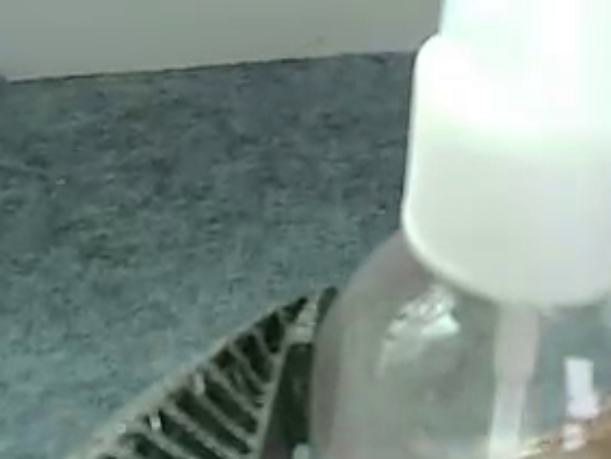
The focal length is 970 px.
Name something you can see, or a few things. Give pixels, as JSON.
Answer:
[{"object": "capped bottle", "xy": [547, 169]}]

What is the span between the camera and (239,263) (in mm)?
246

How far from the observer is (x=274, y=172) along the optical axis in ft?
0.90

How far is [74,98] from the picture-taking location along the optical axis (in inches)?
12.02

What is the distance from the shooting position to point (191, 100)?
302mm

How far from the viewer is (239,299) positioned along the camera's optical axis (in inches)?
9.32

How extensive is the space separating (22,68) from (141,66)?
36 millimetres

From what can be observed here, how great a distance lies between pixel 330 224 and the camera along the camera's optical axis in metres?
0.26

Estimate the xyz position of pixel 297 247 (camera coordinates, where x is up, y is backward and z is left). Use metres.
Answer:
(-0.005, -0.249, 0.002)

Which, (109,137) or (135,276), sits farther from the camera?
(109,137)

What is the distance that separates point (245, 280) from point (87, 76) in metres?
0.11

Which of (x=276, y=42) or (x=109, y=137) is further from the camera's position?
(x=276, y=42)

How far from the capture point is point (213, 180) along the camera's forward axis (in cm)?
27.1

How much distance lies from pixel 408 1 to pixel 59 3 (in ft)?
0.36

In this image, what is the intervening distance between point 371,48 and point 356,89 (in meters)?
0.03

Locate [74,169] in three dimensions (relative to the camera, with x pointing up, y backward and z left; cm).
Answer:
(1.7, -27.8, 6.3)

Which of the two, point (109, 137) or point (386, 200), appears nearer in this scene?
point (386, 200)

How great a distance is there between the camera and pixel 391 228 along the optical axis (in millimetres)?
253
